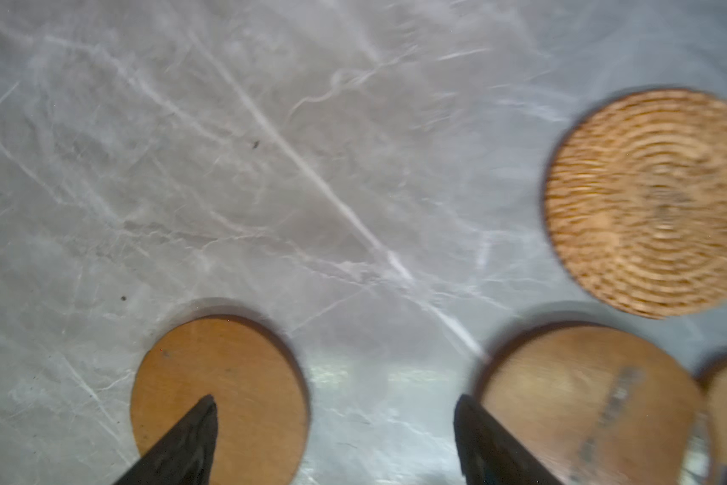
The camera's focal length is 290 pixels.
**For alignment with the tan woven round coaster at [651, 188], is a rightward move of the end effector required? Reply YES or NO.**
YES

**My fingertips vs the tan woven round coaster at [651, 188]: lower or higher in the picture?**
In the picture, the fingertips appear lower than the tan woven round coaster at [651, 188].

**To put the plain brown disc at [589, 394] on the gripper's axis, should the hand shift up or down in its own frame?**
In the gripper's own frame, pointing straight at the plain brown disc at [589, 394] requires the gripper to move down.

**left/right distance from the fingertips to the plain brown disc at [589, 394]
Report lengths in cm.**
Close to 12.9 centimeters to the right.

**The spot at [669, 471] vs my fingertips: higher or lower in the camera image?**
The spot at [669, 471] is lower in the camera image.

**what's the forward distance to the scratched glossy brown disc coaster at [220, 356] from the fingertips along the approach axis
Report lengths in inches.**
Something like 2.4 inches.

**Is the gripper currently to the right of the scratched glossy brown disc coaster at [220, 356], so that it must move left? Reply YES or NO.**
YES

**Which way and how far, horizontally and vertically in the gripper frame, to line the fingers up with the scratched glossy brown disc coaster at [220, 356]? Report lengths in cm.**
It's 6.5 centimeters to the left and 3.8 centimeters down.

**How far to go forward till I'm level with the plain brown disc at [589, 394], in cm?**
Still 3.6 centimeters.

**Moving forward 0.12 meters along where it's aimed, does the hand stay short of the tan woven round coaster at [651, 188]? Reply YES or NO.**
NO

